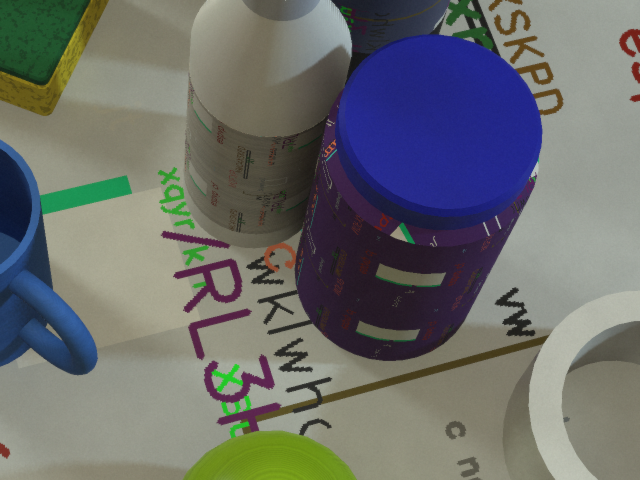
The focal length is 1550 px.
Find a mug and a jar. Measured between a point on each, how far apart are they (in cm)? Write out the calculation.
Mug: at (26, 282), depth ≈ 56.5 cm
Jar: at (415, 194), depth ≈ 52.1 cm
Difference in the image plane ≈ 14.3 cm
Depth difference = 56.5 − 52.1 = 4.4 cm
Distance = √(difference in the image plane² + depth difference²) = √(14.3² + 4.4²) = 15.0 cm
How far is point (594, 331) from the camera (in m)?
0.613
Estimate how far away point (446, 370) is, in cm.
65.1
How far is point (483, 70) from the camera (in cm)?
54.3
